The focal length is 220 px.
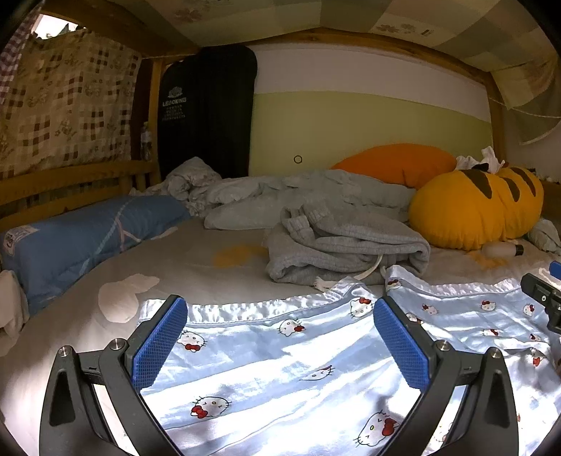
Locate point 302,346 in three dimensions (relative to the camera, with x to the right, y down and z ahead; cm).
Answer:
(2.3, 12.1, 20.2)

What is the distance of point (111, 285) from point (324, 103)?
1.05 meters

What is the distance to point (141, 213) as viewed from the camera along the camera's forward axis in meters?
0.56

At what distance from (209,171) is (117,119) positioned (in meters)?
0.53

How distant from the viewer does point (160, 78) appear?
88.1 cm

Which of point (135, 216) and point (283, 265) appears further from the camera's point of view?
point (135, 216)

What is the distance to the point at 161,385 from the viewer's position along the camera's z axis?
0.434 ft

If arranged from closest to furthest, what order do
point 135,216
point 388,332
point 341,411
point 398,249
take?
point 388,332 → point 341,411 → point 398,249 → point 135,216

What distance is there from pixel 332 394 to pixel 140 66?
1.37 m

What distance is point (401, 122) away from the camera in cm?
88.4

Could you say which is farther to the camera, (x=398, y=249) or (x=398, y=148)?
(x=398, y=148)

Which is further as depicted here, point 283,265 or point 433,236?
point 433,236

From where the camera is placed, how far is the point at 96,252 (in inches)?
14.24

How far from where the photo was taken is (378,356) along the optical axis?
0.523 ft

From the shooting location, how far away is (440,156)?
0.76 metres

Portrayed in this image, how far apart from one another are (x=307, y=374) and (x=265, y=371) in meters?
0.04

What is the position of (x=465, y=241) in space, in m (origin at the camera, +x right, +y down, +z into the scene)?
(0.445, 0.030, 0.391)

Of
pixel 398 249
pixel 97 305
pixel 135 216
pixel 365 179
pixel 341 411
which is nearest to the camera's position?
pixel 341 411

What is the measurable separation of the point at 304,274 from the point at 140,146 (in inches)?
43.11

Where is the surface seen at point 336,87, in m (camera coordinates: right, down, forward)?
(0.273, -0.678, 0.882)

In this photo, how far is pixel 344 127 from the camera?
93.2 centimetres

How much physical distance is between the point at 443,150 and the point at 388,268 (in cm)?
88.9

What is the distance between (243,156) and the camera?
1001 mm
